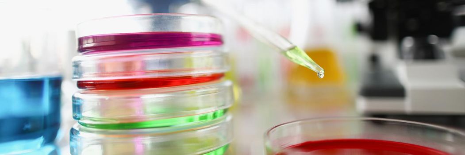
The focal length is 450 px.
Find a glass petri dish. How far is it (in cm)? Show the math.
Location: (152, 106)
Opposite edges: (74, 111), (233, 100)
Span in pixels = sqrt((233 - 74)^2 + (111 - 100)^2) = 159 px
Actual span: about 9.8 cm
Depth = focal length * actual span / span in pixels = 450 * 9.8 / 159 = 27.7 cm
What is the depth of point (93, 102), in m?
0.279
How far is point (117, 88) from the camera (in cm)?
27.8
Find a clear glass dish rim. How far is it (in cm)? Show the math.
Location: (148, 57)
Opposite edges: (73, 67), (228, 57)
Span in pixels = sqrt((228 - 73)^2 + (67 - 57)^2) = 155 px
Actual span: about 9.8 cm
Depth = focal length * actual span / span in pixels = 450 * 9.8 / 155 = 28.5 cm
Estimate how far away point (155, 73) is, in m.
0.276
